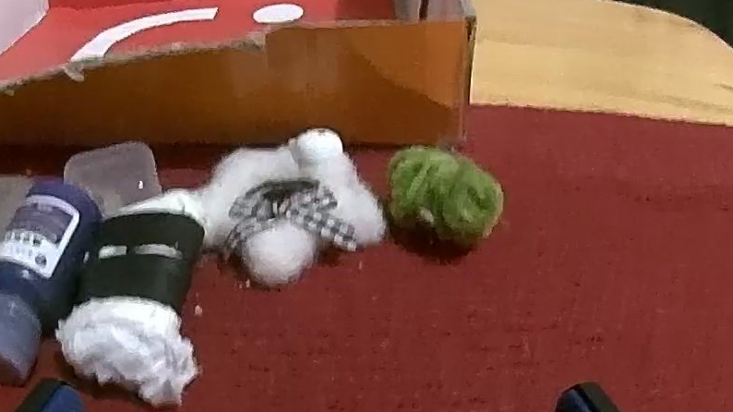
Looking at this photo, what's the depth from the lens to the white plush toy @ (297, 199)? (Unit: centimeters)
Roughly 17 centimeters from the viewpoint.

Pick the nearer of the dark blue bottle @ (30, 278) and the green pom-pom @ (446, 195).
That would be the dark blue bottle.

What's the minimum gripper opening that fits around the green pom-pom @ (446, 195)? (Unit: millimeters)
Roughly 25 millimeters.

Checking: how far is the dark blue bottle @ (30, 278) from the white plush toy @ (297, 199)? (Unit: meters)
0.08 meters or so.

